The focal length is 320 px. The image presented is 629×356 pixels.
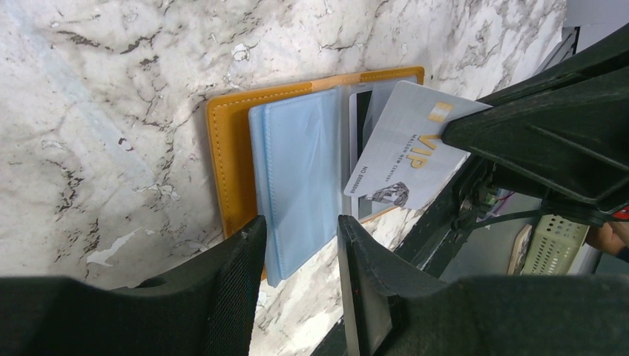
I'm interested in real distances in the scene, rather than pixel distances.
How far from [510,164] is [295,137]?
0.364ft

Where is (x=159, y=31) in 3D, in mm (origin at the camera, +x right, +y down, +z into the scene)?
(-58, -55, 117)

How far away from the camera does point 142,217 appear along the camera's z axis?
0.429 ft

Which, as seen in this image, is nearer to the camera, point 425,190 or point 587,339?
point 587,339

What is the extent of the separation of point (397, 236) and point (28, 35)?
27.5 centimetres

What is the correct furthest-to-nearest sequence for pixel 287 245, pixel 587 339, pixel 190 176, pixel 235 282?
pixel 287 245, pixel 190 176, pixel 235 282, pixel 587 339

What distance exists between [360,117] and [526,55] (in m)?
0.347

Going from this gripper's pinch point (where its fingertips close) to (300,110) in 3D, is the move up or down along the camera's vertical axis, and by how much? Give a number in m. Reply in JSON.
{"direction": "up", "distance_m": 0.053}

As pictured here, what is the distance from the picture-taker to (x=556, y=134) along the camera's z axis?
0.491 ft

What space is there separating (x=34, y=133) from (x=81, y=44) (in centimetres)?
3.2

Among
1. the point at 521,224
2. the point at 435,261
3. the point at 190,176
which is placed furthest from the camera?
the point at 521,224

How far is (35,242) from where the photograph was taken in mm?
108

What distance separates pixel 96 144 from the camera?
0.113m

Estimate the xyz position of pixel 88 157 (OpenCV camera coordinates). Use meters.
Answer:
(-0.081, -0.009, 0.112)

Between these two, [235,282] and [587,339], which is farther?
[235,282]

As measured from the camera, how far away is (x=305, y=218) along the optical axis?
0.590ft

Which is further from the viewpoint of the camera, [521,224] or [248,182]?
[521,224]

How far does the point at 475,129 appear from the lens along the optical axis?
6.13 inches

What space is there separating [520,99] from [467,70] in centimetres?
17.3

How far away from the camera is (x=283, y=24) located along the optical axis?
0.151m

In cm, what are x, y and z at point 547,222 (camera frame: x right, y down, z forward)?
(49.5, 8.7, 68.4)

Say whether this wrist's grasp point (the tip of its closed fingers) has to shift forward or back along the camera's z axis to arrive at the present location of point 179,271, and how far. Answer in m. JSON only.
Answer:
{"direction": "back", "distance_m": 0.067}

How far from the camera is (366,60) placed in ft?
0.653

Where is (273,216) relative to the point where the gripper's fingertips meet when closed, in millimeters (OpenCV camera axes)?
(-14, -1, 9)

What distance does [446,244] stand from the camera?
1.259 ft

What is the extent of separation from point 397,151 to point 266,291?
4.45 inches

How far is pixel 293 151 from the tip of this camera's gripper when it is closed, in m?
0.035
